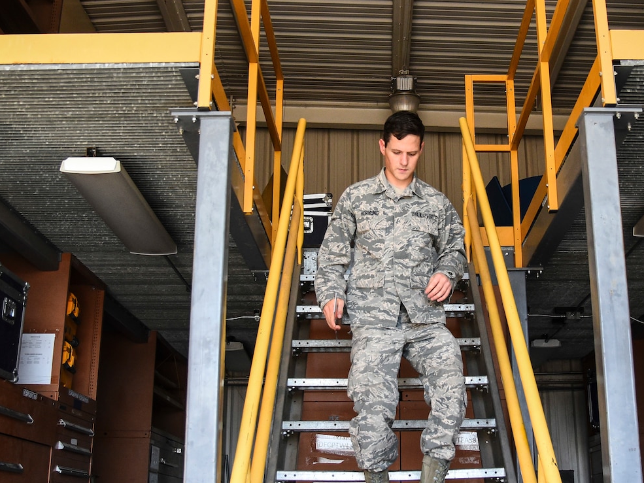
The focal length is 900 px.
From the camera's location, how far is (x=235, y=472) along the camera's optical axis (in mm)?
2744

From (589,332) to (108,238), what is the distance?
4751mm

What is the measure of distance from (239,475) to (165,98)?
5.92 feet

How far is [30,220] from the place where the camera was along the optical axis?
5.42 meters

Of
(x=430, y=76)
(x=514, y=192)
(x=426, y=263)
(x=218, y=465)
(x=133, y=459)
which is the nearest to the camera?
(x=218, y=465)

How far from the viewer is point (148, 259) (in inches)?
243

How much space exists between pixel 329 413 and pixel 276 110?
181 centimetres

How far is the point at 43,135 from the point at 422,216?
1808 millimetres

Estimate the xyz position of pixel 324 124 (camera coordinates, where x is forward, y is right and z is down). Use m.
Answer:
(9.97, 0.03, -1.30)

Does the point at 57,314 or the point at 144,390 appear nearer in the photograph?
the point at 57,314

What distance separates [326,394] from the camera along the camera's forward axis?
5.15 metres

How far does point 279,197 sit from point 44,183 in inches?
81.7

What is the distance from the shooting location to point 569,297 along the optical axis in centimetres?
695

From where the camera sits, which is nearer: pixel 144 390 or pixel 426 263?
pixel 426 263

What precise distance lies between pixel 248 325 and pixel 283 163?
2619mm

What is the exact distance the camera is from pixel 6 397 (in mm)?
5026

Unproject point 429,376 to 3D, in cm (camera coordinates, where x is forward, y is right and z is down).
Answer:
(371, 45, 55)

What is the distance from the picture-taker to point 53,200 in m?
5.08

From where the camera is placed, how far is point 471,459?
192 inches

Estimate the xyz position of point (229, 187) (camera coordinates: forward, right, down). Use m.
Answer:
(3.54, -0.36, -0.21)

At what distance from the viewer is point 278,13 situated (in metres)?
8.34

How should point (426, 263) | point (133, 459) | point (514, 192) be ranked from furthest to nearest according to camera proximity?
point (133, 459), point (514, 192), point (426, 263)
